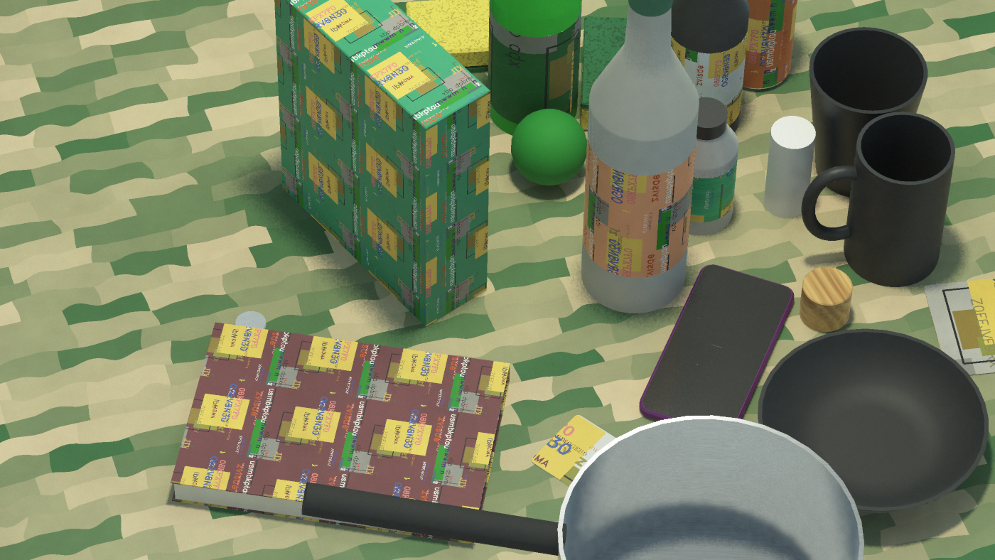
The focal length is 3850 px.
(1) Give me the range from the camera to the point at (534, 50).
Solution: 2.82 meters.
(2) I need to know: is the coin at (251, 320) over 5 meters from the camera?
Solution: no
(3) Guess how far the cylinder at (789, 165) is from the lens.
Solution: Approximately 2.80 meters.
